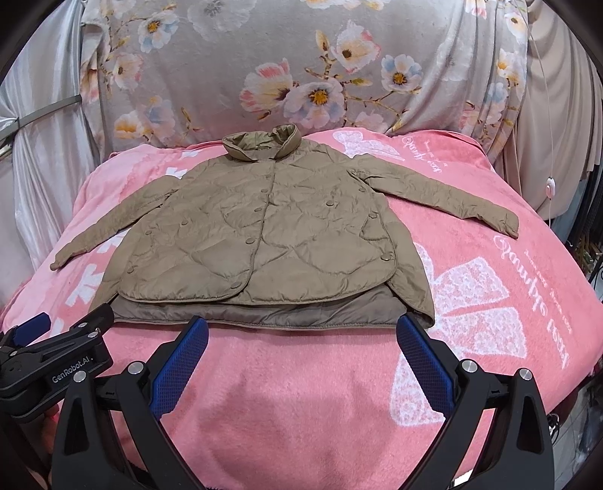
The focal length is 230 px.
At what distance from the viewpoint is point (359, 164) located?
0.53 meters

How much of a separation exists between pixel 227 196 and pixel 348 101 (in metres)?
0.60

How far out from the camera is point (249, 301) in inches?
9.56

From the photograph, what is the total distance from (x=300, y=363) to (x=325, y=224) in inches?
8.00

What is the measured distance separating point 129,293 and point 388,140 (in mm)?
904

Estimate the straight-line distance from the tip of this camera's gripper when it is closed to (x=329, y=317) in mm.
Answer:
115

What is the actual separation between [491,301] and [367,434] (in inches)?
9.93

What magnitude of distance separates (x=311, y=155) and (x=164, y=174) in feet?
1.61

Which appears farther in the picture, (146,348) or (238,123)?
(238,123)

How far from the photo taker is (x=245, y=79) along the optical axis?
578 millimetres

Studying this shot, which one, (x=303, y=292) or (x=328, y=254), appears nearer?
(x=303, y=292)

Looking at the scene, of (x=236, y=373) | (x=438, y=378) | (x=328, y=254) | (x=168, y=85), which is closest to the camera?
(x=438, y=378)

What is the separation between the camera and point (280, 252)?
306mm

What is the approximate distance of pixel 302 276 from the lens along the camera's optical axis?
0.26 meters

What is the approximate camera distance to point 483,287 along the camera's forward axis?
0.894ft

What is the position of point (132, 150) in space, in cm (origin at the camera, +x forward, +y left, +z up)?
(68.7, 68.6, 41.2)

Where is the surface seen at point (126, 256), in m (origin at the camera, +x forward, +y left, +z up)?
(0.328, 0.312, -0.007)

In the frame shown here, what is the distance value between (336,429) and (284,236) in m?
0.25

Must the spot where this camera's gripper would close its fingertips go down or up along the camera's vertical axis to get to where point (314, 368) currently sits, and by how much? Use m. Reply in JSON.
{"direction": "down", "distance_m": 0.081}

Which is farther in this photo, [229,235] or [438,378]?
[229,235]

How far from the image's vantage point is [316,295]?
0.24 metres

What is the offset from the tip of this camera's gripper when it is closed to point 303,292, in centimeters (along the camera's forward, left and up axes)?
(11.7, 0.0, -0.6)

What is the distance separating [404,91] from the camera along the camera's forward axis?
64.2 cm

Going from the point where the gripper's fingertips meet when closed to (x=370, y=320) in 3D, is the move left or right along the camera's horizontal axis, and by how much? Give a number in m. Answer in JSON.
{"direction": "right", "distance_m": 0.069}

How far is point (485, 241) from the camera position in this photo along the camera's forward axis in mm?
345

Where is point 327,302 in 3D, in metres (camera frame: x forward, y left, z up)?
(0.246, -0.026, -0.053)

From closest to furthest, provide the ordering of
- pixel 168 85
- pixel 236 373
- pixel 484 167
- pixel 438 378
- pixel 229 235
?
pixel 438 378 → pixel 236 373 → pixel 229 235 → pixel 168 85 → pixel 484 167
